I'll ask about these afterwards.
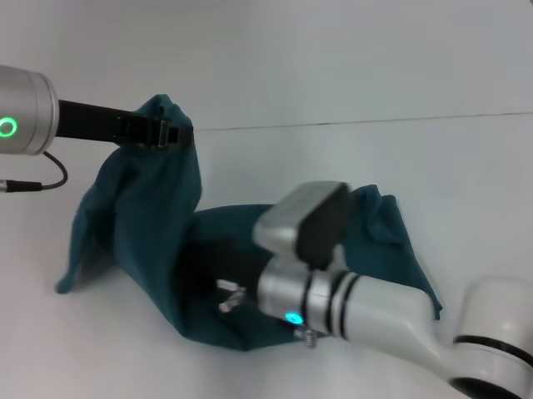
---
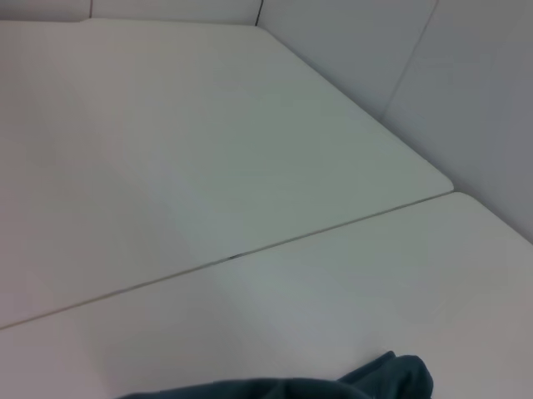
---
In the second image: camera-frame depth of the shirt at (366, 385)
The distance from the camera to the shirt at (366, 385) comes out to 471 millimetres.

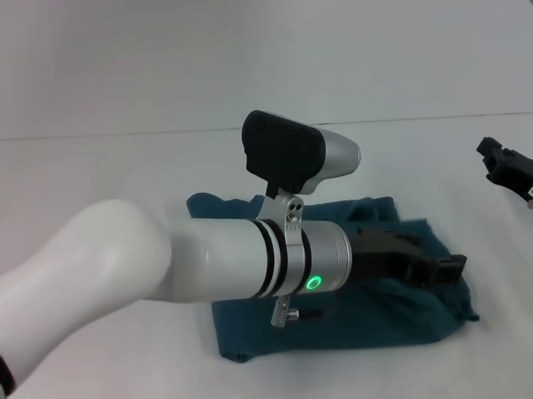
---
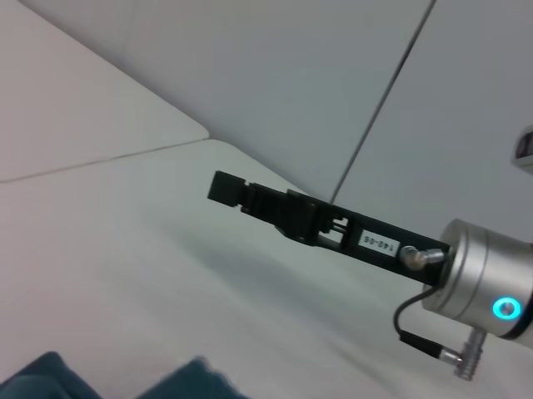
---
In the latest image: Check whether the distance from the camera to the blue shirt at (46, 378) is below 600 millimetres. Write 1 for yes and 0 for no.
1

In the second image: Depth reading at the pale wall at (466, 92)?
The pale wall at (466, 92) lies at roughly 814 millimetres from the camera.

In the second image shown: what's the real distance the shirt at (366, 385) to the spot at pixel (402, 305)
As the crow flies, the shirt at (366, 385) to the spot at pixel (402, 305) is 131 millimetres.

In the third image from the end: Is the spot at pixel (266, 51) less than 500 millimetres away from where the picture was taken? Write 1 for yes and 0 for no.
0

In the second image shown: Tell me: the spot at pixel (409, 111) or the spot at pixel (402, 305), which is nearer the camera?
Comparing the spot at pixel (409, 111) and the spot at pixel (402, 305), the smaller distance from the camera belongs to the spot at pixel (402, 305).

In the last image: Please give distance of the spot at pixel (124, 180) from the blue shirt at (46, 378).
The distance of the spot at pixel (124, 180) from the blue shirt at (46, 378) is about 244 millimetres.

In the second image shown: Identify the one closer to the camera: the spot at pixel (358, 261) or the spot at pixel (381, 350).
The nearer to the camera, of the spot at pixel (358, 261) and the spot at pixel (381, 350), is the spot at pixel (381, 350).

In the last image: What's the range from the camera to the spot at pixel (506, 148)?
Relative to the camera, the spot at pixel (506, 148) sits at a depth of 521 millimetres.

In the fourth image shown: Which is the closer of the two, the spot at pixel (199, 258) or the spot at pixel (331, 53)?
Of the two, the spot at pixel (199, 258) and the spot at pixel (331, 53), the one nearest the camera is the spot at pixel (199, 258).

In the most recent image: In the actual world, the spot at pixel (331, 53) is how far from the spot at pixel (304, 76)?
The direct distance between the spot at pixel (331, 53) and the spot at pixel (304, 76) works out to 43 millimetres.

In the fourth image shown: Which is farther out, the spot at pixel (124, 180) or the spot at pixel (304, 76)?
Comparing the spot at pixel (124, 180) with the spot at pixel (304, 76), the object at greater depth is the spot at pixel (304, 76).

